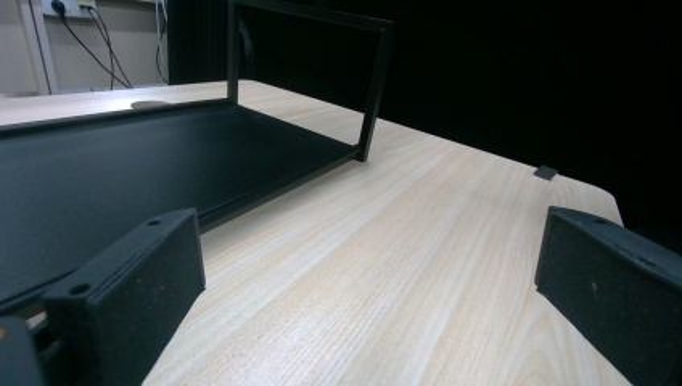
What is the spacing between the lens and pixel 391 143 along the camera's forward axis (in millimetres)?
429

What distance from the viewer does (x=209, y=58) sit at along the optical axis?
131.3 centimetres

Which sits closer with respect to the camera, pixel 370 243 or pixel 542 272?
pixel 542 272

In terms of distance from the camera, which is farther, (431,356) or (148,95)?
(148,95)

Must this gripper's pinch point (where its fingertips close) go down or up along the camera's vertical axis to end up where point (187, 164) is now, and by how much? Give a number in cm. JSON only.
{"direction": "up", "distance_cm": 2.8}

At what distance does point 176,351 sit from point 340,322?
0.231ft

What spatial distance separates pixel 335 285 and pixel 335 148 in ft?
0.616

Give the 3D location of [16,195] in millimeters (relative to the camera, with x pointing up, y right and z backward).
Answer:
(-2, -187, -201)

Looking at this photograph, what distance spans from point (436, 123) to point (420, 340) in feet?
3.230

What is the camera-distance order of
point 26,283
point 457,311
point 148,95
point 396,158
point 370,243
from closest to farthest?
1. point 26,283
2. point 457,311
3. point 370,243
4. point 396,158
5. point 148,95

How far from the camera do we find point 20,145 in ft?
0.827

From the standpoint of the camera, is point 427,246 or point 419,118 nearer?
point 427,246

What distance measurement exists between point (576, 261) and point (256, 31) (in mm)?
1424

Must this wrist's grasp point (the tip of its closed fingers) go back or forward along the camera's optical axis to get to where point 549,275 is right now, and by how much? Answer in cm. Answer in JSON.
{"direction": "back", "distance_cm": 2.7}

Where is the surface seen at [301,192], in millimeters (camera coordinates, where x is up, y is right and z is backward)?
(0, -30, -277)

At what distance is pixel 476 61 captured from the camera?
96.7cm

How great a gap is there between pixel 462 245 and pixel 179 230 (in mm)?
208

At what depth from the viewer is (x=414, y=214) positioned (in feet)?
0.902

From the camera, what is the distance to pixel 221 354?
5.47 inches

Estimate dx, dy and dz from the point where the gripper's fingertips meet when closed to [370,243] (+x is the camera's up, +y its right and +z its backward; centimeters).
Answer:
(-2.7, 1.0, -11.5)

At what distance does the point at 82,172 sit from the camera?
234mm

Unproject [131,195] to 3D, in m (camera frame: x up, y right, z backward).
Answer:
(-0.002, -0.132, -0.219)

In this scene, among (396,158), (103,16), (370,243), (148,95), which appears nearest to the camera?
(370,243)

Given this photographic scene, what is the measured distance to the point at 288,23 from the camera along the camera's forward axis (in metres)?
1.226

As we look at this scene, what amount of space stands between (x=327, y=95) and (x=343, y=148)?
36.96 inches

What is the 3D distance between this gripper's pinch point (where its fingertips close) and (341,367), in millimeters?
73

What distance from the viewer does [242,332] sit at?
5.92 inches
